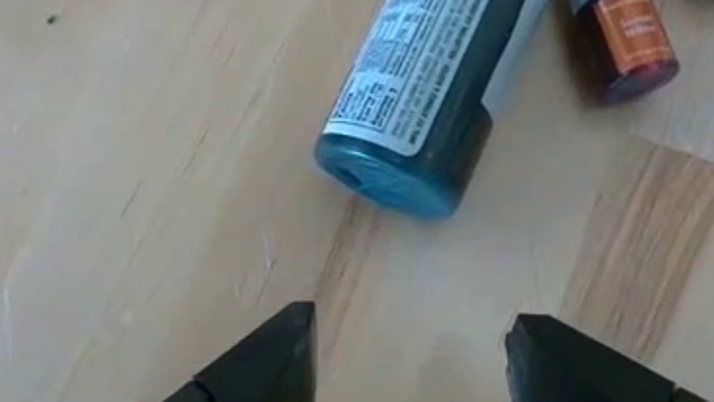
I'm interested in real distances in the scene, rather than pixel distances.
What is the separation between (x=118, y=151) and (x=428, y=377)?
10.3 centimetres

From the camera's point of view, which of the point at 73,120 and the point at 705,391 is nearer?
the point at 705,391

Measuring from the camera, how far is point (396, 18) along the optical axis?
147mm

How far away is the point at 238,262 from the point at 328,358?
0.112 feet

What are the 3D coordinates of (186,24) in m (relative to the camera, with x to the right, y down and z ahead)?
(-0.049, -0.051, 0.185)

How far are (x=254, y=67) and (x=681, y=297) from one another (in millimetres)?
131

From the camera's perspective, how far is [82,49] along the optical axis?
7.23 inches

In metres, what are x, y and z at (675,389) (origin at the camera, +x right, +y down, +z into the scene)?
(0.038, 0.023, 0.074)

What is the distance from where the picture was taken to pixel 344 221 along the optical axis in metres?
0.168

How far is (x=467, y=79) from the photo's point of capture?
14.2 cm

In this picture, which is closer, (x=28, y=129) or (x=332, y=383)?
(x=332, y=383)

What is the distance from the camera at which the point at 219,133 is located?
0.576ft

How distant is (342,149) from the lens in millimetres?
140

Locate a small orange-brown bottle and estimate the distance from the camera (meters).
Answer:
[623,26], 0.160 meters

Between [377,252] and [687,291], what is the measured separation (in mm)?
81

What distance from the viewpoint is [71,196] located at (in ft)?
0.562

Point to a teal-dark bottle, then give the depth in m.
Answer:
(437, 38), 0.143 m

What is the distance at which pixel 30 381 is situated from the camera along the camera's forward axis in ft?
0.518
